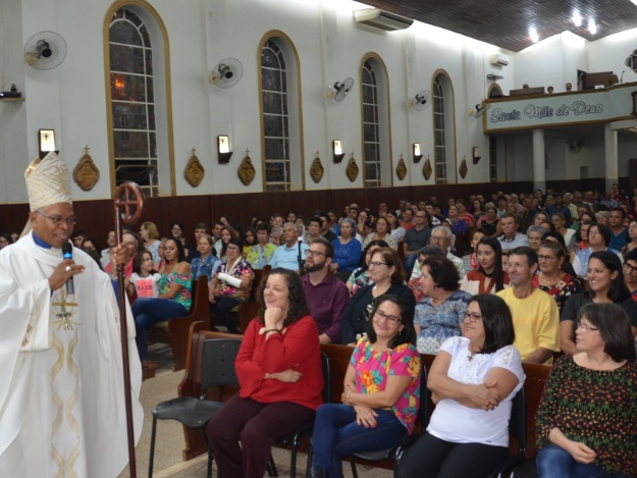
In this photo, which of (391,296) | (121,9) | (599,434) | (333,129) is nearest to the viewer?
(599,434)

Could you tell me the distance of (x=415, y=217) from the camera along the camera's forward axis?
987 centimetres

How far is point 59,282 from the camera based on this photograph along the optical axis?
330cm

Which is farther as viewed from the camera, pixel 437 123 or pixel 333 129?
pixel 437 123

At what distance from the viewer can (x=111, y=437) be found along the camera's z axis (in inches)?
143

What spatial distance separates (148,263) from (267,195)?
24.1ft

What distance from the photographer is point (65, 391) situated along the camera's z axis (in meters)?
3.44

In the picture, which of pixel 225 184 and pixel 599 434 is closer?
pixel 599 434

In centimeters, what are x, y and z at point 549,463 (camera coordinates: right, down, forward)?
(90, 87, 304)

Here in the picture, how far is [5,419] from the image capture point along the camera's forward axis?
3.31 meters

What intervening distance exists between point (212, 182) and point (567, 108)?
1084 centimetres

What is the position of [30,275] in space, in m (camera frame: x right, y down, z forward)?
(-1.29, 0.16, 3.46)

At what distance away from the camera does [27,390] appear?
333 centimetres

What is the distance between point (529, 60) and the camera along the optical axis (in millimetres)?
23541

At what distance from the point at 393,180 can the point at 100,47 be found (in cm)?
848

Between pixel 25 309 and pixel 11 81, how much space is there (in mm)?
8250

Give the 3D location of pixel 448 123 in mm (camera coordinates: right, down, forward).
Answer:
(3458, -3057, 20743)

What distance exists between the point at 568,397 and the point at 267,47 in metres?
12.4

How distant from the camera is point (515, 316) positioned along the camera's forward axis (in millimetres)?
4408

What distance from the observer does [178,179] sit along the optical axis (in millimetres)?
12716

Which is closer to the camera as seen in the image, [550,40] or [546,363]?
[546,363]

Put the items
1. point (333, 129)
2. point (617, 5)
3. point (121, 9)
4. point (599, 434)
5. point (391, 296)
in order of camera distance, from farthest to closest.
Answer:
1. point (617, 5)
2. point (333, 129)
3. point (121, 9)
4. point (391, 296)
5. point (599, 434)

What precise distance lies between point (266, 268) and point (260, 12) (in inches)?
332
